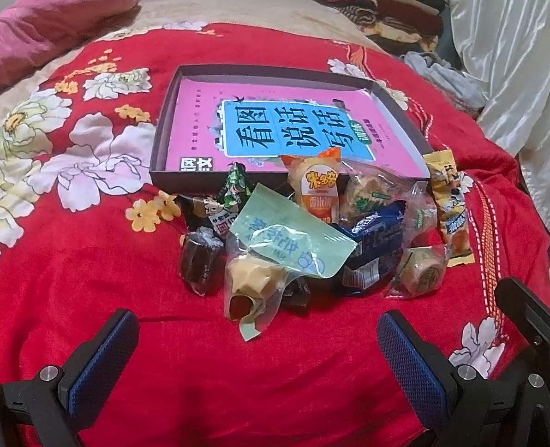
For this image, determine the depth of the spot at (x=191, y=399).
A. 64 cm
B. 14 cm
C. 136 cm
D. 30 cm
B
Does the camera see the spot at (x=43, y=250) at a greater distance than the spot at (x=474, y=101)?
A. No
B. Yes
A
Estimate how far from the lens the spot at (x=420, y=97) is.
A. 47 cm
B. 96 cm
A
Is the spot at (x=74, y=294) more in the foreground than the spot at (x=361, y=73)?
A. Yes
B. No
A
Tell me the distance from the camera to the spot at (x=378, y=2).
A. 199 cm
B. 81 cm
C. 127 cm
C
